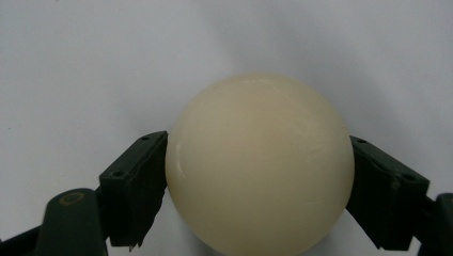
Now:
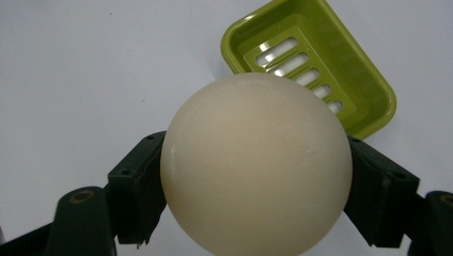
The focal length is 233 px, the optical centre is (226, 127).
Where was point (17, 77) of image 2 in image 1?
out of view
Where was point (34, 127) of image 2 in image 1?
out of view
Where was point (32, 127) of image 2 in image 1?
out of view
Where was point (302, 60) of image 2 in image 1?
out of view
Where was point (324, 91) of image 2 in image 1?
out of view
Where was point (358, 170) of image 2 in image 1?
on the gripper
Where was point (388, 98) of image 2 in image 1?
out of view
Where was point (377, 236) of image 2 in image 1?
on the gripper
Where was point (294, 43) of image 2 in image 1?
out of view
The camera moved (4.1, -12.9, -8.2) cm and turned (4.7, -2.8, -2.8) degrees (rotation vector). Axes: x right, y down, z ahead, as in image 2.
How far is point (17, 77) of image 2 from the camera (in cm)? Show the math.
In image 1: out of view, so can't triangulate
Depth ≈ 22.4 cm
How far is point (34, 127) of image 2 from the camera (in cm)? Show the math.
In image 1: out of view, so can't triangulate
Depth ≈ 21.7 cm
